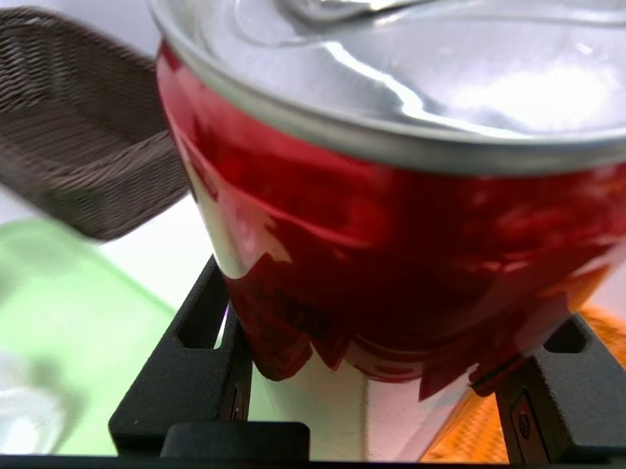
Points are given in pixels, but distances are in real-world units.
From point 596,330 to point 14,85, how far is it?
2.106 ft

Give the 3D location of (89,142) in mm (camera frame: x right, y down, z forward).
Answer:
(-256, -105, 492)

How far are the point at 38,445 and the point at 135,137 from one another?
1.141 ft

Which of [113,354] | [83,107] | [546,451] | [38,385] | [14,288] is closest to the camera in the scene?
[546,451]

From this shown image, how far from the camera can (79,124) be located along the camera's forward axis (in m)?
0.512

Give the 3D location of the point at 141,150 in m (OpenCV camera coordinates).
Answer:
(-0.135, -0.066, 0.337)

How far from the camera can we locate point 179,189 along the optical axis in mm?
453

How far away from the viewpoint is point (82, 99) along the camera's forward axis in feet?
1.661

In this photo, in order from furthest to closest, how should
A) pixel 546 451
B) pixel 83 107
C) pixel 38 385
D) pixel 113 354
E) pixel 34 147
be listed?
pixel 83 107, pixel 34 147, pixel 113 354, pixel 38 385, pixel 546 451

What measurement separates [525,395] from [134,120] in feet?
1.639

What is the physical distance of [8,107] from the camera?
0.501 meters

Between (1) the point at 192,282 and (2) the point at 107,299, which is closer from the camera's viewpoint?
(2) the point at 107,299

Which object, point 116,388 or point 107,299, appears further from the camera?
point 107,299

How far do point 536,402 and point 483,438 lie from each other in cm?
25.3

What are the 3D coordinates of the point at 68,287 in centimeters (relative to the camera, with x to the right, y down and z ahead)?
(-19.7, 4.3, 34.7)

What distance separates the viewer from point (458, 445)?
280mm

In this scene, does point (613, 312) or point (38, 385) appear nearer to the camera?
point (38, 385)

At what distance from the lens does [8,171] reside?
0.308m

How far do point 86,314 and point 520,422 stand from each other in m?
0.336

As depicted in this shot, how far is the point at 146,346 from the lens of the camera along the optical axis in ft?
1.054

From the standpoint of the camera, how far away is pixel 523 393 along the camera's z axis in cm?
7.4

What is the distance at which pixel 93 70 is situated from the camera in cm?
48.0

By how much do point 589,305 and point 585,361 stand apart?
1.025ft
